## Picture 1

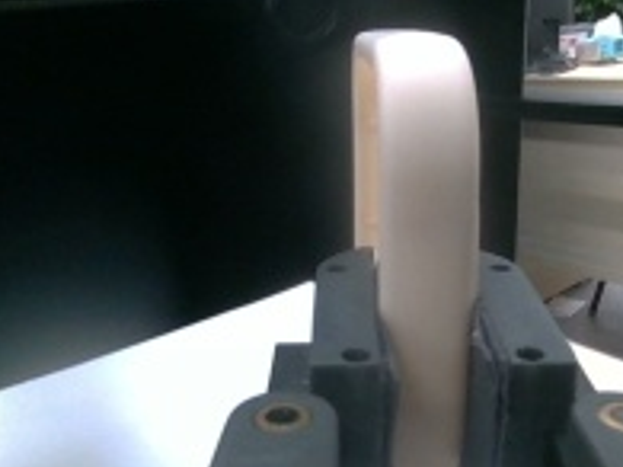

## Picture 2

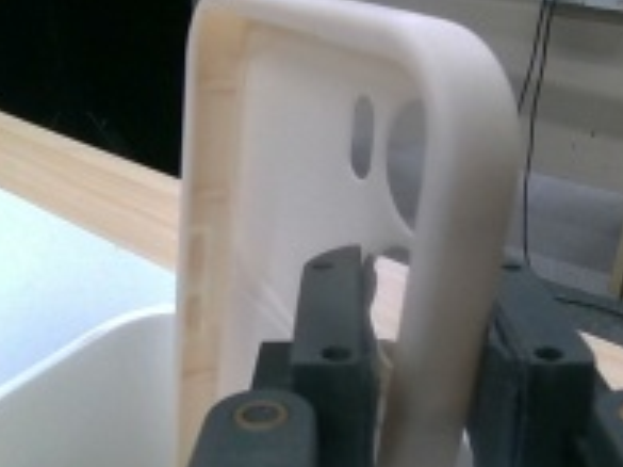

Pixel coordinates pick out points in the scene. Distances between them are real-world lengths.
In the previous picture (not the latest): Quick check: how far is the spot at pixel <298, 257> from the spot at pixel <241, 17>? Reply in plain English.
A straight line from the spot at pixel <298, 257> to the spot at pixel <241, 17> would be 0.57 metres long.
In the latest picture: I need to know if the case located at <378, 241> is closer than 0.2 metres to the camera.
yes
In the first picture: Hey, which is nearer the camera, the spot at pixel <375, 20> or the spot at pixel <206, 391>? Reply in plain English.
Of the two, the spot at pixel <375, 20> and the spot at pixel <206, 391>, the one nearest the camera is the spot at pixel <206, 391>.
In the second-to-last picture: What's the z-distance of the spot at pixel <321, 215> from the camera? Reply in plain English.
Relative to the camera, the spot at pixel <321, 215> sits at a depth of 1.71 metres.
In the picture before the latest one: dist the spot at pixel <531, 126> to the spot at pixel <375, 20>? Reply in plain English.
The real-world distance between the spot at pixel <531, 126> and the spot at pixel <375, 20> is approximately 0.48 metres.
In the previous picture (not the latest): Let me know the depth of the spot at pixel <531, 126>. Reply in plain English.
Seen from the camera, the spot at pixel <531, 126> lies at a depth of 1.70 metres.
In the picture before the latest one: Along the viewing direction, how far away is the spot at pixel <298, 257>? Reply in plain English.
The z-distance from the camera to the spot at pixel <298, 257> is 1.71 metres.
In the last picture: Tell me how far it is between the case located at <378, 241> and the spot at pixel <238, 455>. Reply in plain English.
Straight-line distance, the case located at <378, 241> to the spot at pixel <238, 455>: 0.04 metres.
